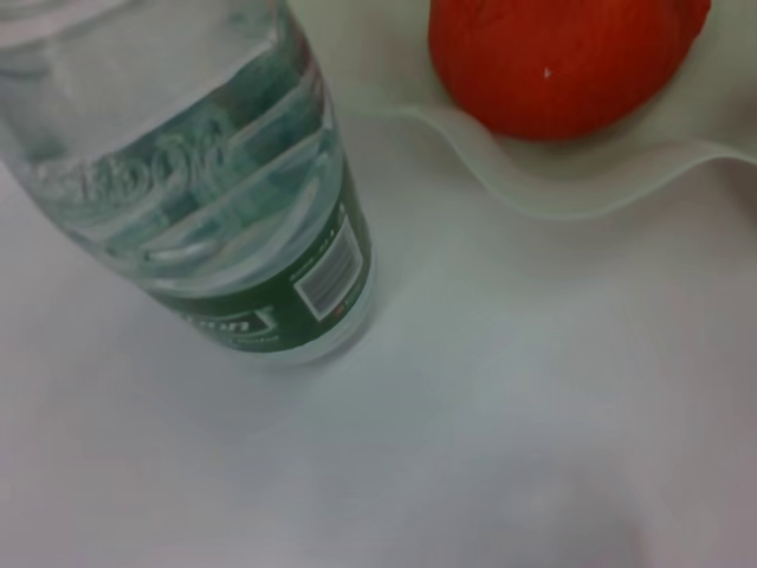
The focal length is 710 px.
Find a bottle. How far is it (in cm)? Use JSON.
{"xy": [224, 200], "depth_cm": 12.6}
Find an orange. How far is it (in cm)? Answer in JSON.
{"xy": [556, 58], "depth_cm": 19.7}
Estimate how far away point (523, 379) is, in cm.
21.9
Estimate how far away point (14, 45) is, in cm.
10.5
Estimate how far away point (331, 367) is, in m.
0.226
